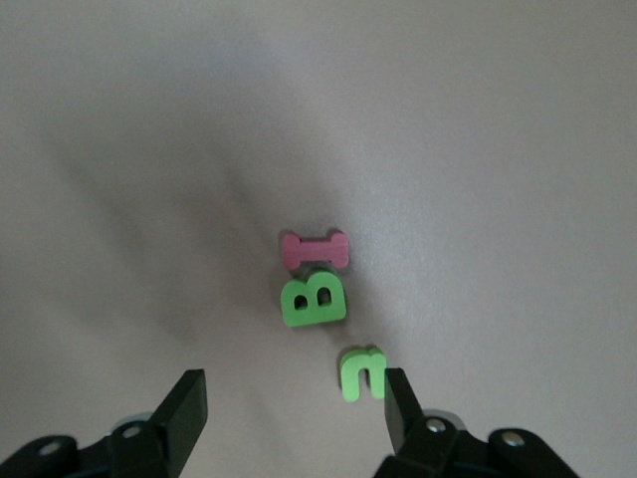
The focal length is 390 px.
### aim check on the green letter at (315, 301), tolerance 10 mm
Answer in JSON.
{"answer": false}

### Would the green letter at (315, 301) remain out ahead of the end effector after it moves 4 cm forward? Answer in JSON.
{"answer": false}

